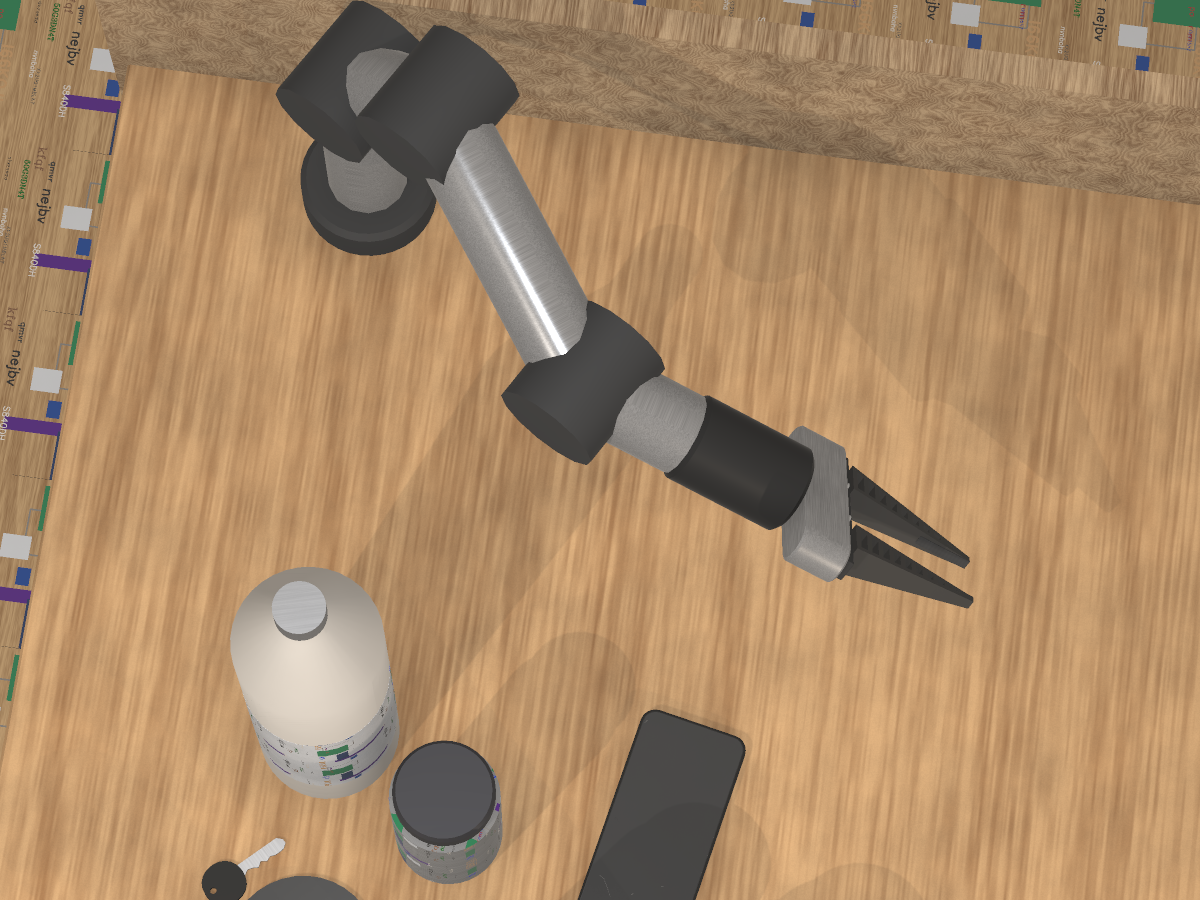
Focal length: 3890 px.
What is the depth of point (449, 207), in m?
2.279
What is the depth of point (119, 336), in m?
2.512
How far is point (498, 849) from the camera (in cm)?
241.0
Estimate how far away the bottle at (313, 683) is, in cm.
220.8
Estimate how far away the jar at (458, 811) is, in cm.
236.9
